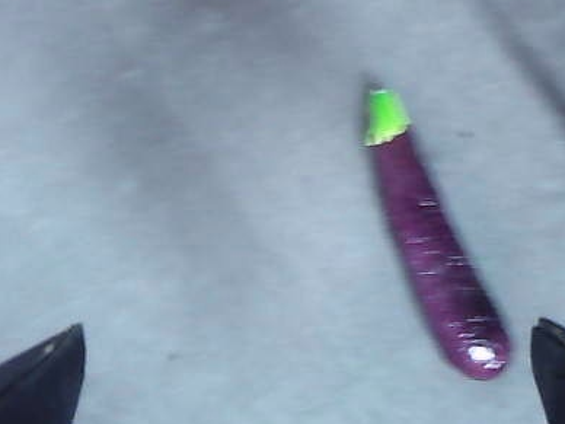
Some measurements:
The distance of the glossy dark-purple eggplant seen at column 436, row 248 from the grey worktop seen at column 125, row 153 is about 19.7 centimetres.
The glossy dark-purple eggplant seen at column 436, row 248 appears at a camera distance of 36.2 centimetres.
The depth of the grey worktop seen at column 125, row 153 is 41.4 centimetres.
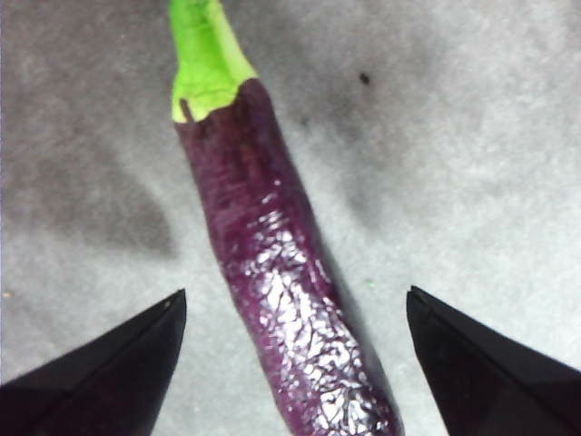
The distance of the eggplant seen at column 276, row 272 from pixel column 151, row 127 is about 6.3 centimetres.
Pixel column 242, row 83 appears at a camera distance of 11.1 centimetres.
The depth of the eggplant seen at column 276, row 272 is 12.5 centimetres.
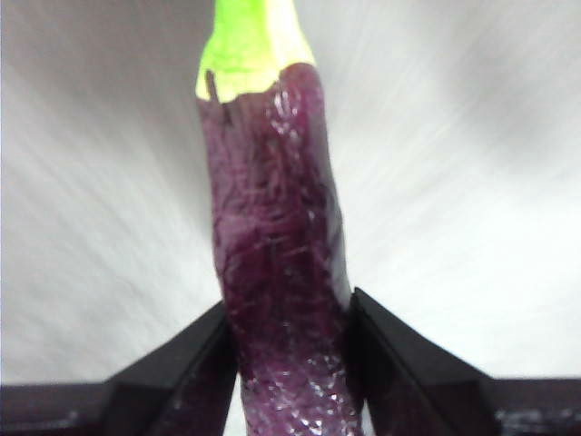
The distance of the eggplant seen at column 277, row 263 from pixel column 348, row 289 is about 2.4 centimetres.
The eggplant seen at column 277, row 263 appears at a camera distance of 9.1 centimetres.
The depth of the green stem seen at column 250, row 41 is 8.2 centimetres.
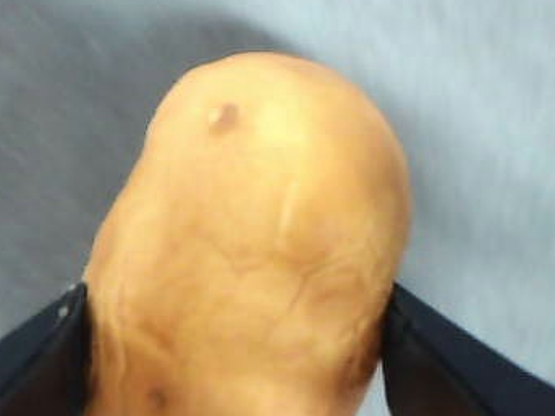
The distance of the potato seen at column 248, row 288 from pixel column 8, row 204 is about 10.1 centimetres.
Pixel column 473, row 400 appears at a camera distance of 9.5 centimetres.
The depth of the potato seen at column 248, row 288 is 11.1 centimetres.
